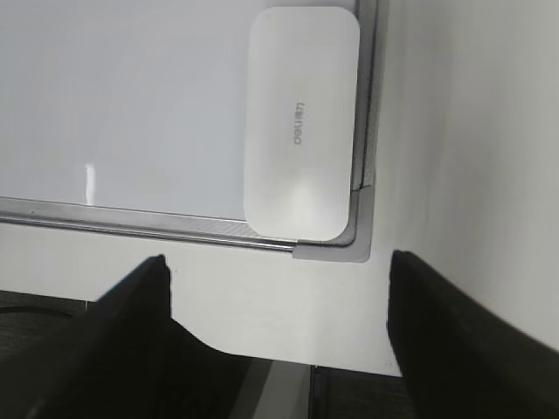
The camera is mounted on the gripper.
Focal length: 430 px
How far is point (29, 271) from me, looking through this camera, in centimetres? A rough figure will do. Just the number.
32
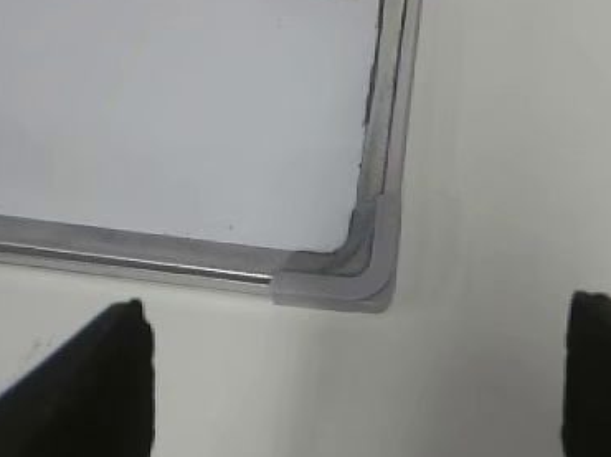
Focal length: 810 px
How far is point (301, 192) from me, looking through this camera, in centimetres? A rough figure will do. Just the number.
33
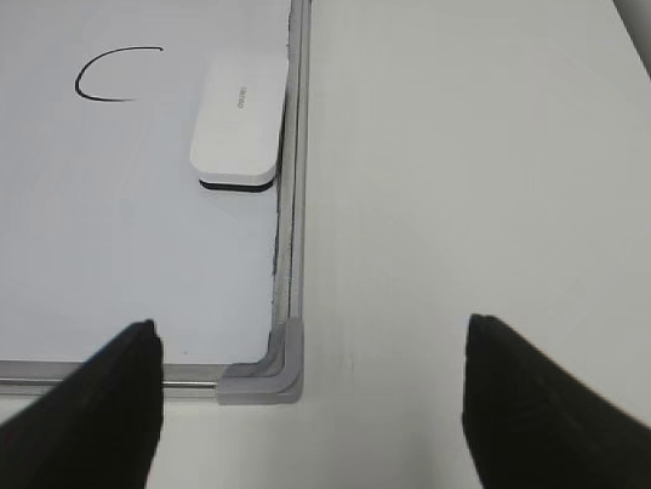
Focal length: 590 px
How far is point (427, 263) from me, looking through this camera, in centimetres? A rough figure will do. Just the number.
39
